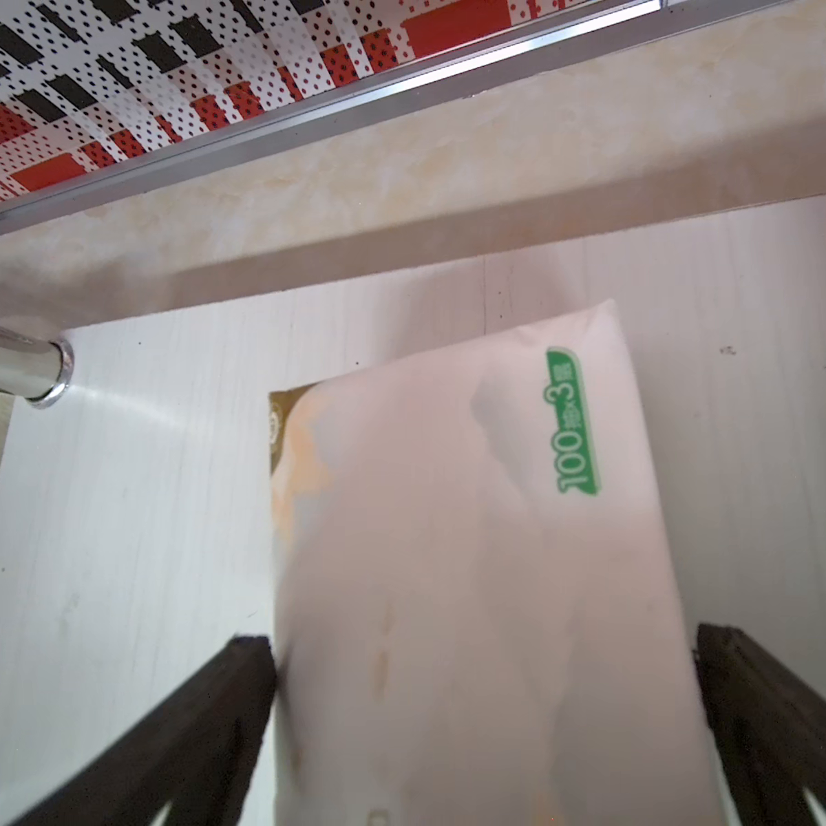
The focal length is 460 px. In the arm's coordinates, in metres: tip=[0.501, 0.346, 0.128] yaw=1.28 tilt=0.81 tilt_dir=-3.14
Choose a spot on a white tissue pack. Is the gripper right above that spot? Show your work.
White tissue pack: at (460, 536)
Where the gripper would land: (482, 670)
Error right in the picture ≈ 0.001 m
Error up in the picture ≈ 0.024 m
Picture right, in the arm's axes = (cos(yaw), sin(yaw)) = (cos(1.28), sin(1.28)) = (0.287, 0.958)
Picture up, in the arm's axes = (-sin(yaw), cos(yaw)) = (-0.958, 0.287)
Move = error right × picture right + error up × picture up = 0.001 × (0.287, 0.958) + 0.024 × (-0.958, 0.287) = (-0.023, 0.008) m
New position = tip + move = (0.501, 0.346) + (-0.023, 0.008) = (0.478, 0.354) m
Length of the move = √((-0.023)² + 0.008²) = 0.024 m
Lined up (within 0.02 m)? 0.024 ≥ 0.02, so no
